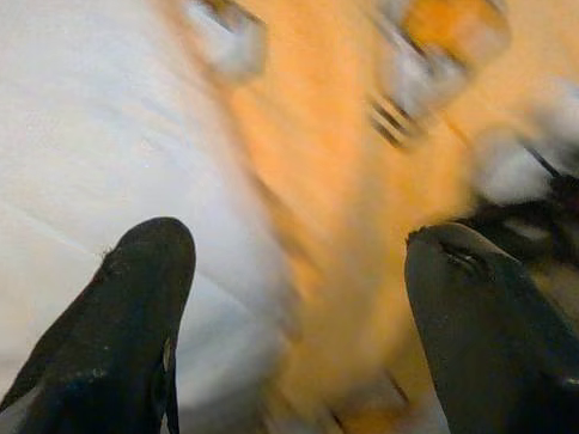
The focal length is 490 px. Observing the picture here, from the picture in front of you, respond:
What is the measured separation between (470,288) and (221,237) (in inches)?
11.47

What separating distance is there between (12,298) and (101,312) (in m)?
0.28

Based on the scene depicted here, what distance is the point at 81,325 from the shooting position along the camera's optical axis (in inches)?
2.59

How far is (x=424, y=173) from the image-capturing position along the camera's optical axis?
1.308ft

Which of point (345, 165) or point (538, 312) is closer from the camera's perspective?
point (538, 312)

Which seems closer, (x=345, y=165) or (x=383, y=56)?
(x=345, y=165)

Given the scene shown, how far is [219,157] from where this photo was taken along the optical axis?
0.38 metres

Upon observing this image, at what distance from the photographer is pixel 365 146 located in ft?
1.27

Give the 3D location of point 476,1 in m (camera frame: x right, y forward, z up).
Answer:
(0.188, 0.497, 0.217)

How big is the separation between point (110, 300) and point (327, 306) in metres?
0.31

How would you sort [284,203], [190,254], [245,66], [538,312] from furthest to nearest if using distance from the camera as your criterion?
[245,66]
[284,203]
[190,254]
[538,312]

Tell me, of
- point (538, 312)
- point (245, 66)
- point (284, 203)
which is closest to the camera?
point (538, 312)

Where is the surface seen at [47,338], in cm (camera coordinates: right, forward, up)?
(-3.3, 6.6, -1.7)

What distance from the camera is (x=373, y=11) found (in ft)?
1.50

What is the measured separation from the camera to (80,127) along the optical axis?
0.36 metres

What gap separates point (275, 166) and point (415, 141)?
12.5 centimetres

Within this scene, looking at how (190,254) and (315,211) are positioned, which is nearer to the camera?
(190,254)

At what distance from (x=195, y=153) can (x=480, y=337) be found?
32.3 centimetres

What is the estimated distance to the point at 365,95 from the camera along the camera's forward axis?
16.03 inches

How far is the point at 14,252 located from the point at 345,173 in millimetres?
237

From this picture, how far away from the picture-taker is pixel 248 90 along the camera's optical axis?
0.39 meters

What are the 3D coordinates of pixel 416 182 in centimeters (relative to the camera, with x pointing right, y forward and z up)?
(10.1, 39.6, 2.8)

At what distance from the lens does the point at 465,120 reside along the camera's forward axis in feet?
1.35
